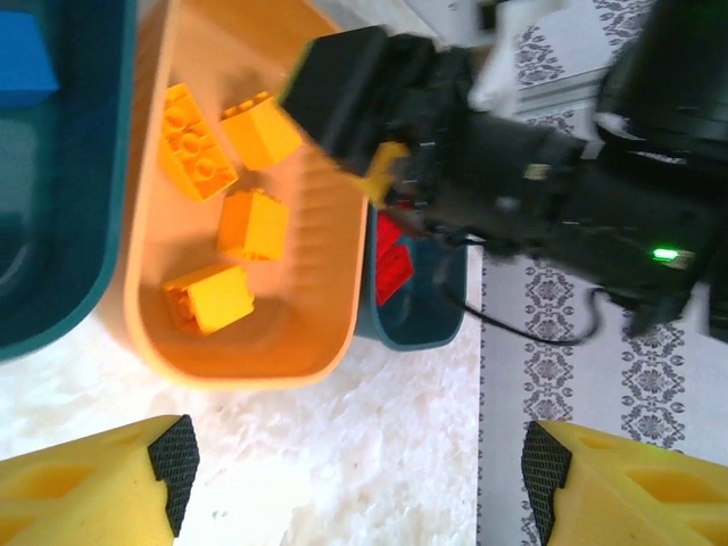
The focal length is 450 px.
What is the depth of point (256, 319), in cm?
32.8
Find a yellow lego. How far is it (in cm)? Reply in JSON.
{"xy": [208, 298], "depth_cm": 26.2}
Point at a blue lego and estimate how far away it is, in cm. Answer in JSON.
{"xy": [29, 80], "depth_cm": 19.3}
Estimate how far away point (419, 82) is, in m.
0.188
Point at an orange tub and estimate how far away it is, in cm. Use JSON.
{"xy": [233, 50], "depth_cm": 31.1}
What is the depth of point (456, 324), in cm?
44.7
